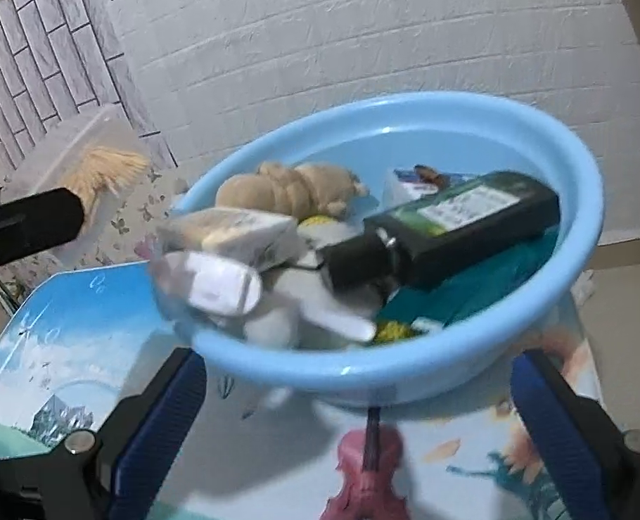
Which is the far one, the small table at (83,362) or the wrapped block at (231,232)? the small table
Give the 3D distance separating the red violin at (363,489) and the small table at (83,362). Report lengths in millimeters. about 270 millimeters
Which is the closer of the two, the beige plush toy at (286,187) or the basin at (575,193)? the basin
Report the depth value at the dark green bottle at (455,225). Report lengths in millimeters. about 184 millimeters
